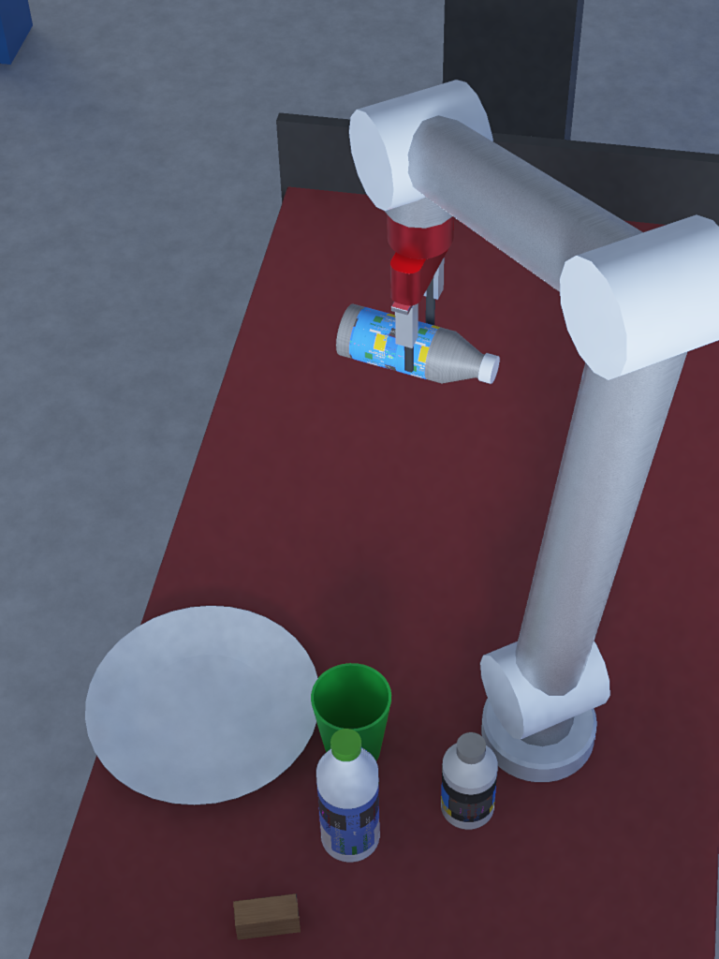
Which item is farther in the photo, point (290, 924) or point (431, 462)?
point (431, 462)

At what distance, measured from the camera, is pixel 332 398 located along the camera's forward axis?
6.937 ft

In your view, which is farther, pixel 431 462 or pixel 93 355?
pixel 93 355

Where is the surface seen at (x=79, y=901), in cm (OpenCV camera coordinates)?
(-29.1, 43.8, 164.2)

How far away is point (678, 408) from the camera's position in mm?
2090

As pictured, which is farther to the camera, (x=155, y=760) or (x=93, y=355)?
(x=93, y=355)

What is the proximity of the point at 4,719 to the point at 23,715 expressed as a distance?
1.34 inches

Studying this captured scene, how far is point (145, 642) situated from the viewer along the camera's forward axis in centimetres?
183.6

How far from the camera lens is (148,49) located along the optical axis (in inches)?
160.45

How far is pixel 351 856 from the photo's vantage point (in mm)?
1656

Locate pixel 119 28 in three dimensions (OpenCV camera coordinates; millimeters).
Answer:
(-629, -1182, 4140)

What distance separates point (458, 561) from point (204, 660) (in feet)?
1.09

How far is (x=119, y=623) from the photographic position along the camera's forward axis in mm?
2871

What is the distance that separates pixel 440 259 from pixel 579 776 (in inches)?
22.99

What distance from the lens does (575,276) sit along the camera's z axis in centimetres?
116.7

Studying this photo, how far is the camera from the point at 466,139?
1382mm

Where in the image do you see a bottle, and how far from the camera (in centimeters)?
(468,782), 162.2 centimeters

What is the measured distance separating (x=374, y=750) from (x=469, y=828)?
13.0 centimetres
